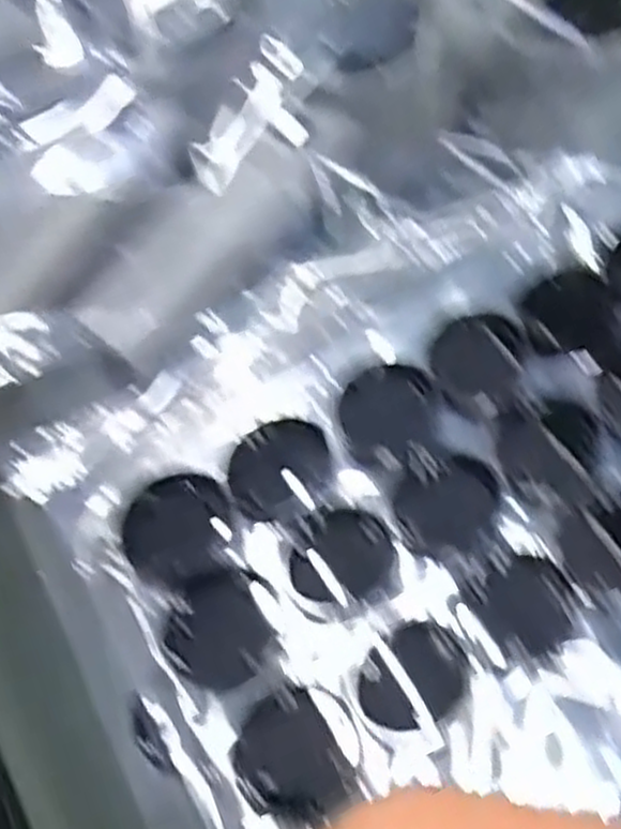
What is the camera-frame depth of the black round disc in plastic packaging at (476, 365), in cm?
24.8
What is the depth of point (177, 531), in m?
0.225
